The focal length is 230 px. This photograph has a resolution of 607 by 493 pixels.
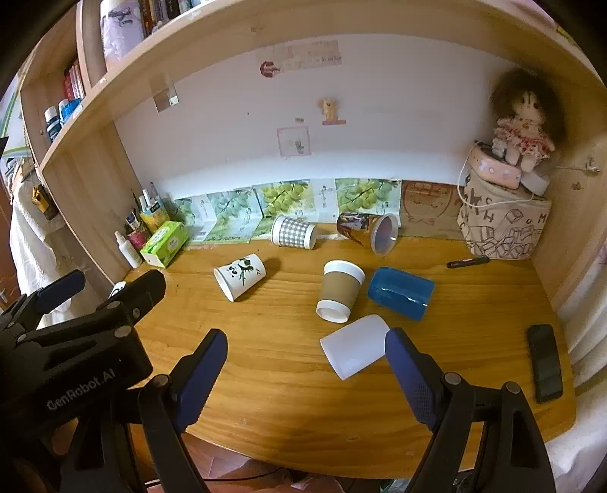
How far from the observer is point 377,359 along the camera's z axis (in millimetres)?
320

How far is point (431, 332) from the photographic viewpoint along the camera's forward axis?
330 millimetres

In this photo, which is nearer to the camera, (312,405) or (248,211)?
(312,405)

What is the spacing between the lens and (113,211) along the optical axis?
1.651 feet

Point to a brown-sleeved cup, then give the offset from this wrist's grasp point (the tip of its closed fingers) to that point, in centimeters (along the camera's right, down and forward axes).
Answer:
[338, 290], offset (4.7, -0.2, 22.2)

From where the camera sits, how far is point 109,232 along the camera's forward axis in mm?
499

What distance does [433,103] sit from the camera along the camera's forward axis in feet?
1.076

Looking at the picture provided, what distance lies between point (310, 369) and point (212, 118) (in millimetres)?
563

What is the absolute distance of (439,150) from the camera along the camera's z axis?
399 millimetres

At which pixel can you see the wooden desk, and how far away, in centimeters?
(266, 398), 30.2 centimeters

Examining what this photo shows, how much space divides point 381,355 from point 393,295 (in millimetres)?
95

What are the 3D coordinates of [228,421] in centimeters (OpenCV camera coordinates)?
(-11.7, 22.9, 28.0)

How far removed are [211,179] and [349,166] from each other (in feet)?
1.184

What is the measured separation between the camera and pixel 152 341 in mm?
395

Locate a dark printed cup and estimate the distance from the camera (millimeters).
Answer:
[366, 232], 427 millimeters

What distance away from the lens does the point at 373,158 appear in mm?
456

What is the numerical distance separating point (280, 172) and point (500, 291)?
55.4 cm

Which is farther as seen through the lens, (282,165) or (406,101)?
(282,165)

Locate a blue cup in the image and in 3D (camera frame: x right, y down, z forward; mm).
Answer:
[400, 293], at (142, 38, 334)

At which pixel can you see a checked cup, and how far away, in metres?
(294, 232), 0.477 metres

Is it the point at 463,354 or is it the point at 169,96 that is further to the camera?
the point at 169,96

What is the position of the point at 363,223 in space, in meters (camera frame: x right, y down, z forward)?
(0.108, -0.086, 0.437)

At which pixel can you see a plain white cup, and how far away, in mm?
(355,346), 289 mm
